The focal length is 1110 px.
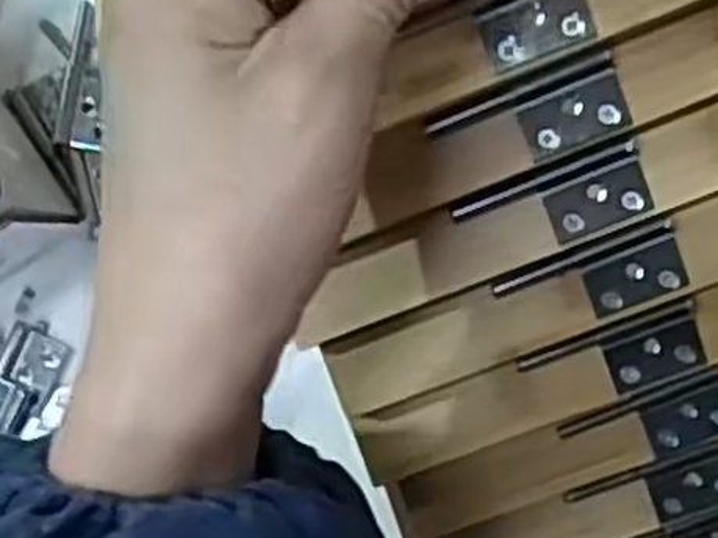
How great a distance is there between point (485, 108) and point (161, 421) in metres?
0.137

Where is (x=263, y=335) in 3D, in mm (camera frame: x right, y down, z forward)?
(-19, 13, 221)

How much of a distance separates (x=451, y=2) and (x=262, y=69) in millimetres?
98

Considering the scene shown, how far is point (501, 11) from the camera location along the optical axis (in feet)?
0.973

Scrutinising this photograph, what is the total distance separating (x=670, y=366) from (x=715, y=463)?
0.149 feet

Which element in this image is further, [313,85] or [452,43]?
[452,43]

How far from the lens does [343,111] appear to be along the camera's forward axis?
214 mm

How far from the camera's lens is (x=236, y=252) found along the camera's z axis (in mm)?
211

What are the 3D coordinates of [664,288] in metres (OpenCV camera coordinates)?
(0.092, 0.006, 0.330)

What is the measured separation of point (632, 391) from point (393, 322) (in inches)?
3.14

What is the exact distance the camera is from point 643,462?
0.358 meters

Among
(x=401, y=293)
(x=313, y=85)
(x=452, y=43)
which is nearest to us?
(x=313, y=85)

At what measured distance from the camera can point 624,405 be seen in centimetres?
35.1

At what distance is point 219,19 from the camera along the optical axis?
0.694 ft

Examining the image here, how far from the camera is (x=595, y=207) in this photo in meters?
0.319

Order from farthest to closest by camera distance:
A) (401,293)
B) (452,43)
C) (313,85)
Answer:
(401,293), (452,43), (313,85)

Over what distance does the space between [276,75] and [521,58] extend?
10.7 cm

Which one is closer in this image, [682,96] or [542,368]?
[682,96]

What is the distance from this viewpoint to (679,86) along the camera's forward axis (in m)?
0.307

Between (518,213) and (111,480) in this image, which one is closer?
(111,480)

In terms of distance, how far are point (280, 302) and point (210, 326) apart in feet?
0.050

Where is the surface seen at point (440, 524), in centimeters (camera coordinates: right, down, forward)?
(2.7, 8.4, 36.3)

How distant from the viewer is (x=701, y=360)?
342 mm
